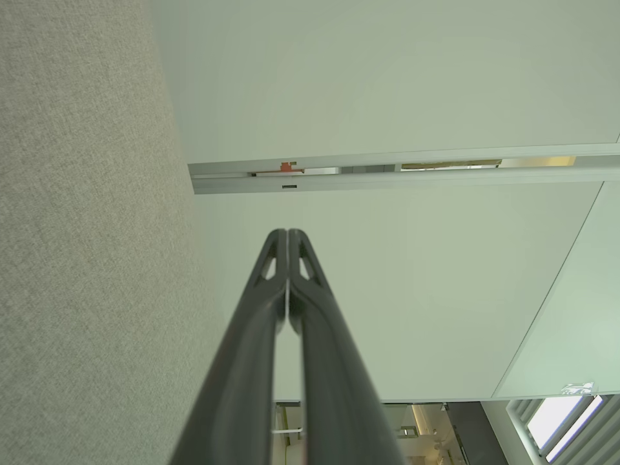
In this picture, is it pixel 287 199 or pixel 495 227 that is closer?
pixel 287 199

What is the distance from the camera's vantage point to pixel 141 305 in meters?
0.259

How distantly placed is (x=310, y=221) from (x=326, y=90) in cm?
32.0

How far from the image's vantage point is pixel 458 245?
2.992 feet

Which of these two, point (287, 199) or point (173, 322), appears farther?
point (287, 199)

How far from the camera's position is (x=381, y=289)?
0.983 meters

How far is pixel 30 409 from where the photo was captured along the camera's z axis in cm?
15.0

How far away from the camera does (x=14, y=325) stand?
0.141m

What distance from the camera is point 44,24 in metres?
0.158

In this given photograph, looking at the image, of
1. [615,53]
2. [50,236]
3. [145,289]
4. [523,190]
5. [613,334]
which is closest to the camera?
[50,236]

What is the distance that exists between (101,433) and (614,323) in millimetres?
1563

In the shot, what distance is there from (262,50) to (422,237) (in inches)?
24.30

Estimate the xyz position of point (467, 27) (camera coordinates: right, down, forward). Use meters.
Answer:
(0.297, -0.387, 0.595)

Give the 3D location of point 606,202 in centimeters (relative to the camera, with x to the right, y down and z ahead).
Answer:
(77.7, -7.9, 86.3)

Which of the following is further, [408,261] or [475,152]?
[408,261]

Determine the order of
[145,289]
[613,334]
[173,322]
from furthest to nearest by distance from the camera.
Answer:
[613,334] → [173,322] → [145,289]

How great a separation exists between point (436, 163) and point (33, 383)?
2.634 ft

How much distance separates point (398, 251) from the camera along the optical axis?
904 mm

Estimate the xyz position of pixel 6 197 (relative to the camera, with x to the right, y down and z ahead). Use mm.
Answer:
(-150, -17, 136)

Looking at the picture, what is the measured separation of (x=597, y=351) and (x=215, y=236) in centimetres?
147.9

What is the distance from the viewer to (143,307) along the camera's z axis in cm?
26.2

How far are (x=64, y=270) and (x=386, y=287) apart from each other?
0.903 m

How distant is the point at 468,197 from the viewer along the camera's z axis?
0.823 m
